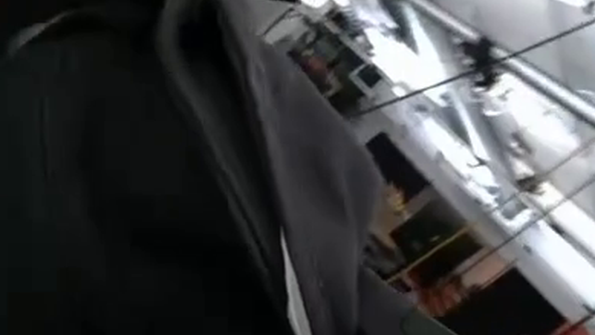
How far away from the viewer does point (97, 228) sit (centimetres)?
Around 7.9 cm.
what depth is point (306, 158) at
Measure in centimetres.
Around 9.8 cm.
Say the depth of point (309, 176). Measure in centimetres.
Around 9.7 cm.
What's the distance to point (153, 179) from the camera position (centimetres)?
Around 8.4 cm.
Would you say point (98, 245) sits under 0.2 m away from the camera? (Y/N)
Y.
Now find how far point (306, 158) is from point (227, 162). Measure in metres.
Around 0.019 m.
